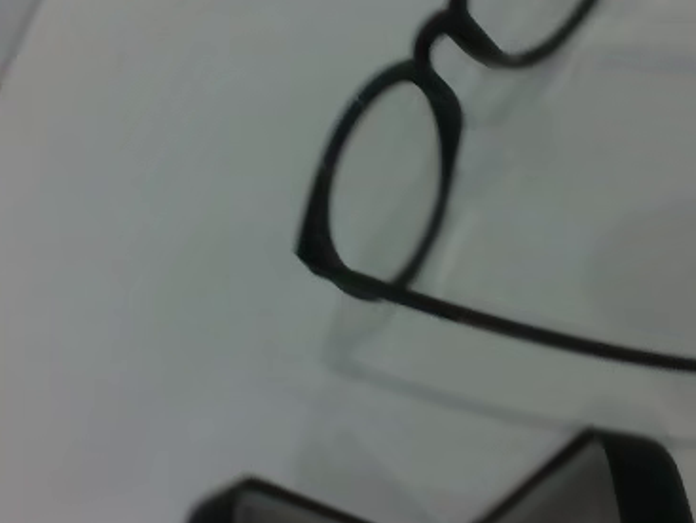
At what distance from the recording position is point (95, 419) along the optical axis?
347 mm

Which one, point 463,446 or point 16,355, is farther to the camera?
point 16,355

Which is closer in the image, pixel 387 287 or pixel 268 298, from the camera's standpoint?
pixel 387 287

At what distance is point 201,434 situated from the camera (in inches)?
12.81

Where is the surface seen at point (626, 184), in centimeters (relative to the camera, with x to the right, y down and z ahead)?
(7.3, -2.0, 30.3)

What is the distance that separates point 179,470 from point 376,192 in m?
0.099

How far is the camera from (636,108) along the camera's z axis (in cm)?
31.5

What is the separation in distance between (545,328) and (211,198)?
0.131m

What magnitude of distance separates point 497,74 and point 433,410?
10.9 centimetres

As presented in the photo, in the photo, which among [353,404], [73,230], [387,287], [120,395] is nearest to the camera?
[387,287]

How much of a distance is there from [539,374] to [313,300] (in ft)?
0.247

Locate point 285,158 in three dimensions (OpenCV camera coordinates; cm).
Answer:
(-2.0, -3.3, 36.8)

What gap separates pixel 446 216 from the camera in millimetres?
325

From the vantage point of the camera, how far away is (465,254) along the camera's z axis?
1.035ft

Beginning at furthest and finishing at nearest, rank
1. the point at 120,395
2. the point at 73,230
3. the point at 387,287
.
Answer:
the point at 73,230, the point at 120,395, the point at 387,287

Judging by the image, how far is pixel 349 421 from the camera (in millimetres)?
305

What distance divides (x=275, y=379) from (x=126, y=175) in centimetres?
11.5

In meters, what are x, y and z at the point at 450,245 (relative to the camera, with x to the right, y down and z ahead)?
(0.028, -0.004, 0.319)

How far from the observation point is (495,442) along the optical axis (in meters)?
0.282

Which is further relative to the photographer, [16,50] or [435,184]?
[16,50]

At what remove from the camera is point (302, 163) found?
36.3cm

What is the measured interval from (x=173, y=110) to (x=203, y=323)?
9.5cm

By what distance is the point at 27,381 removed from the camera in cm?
37.0
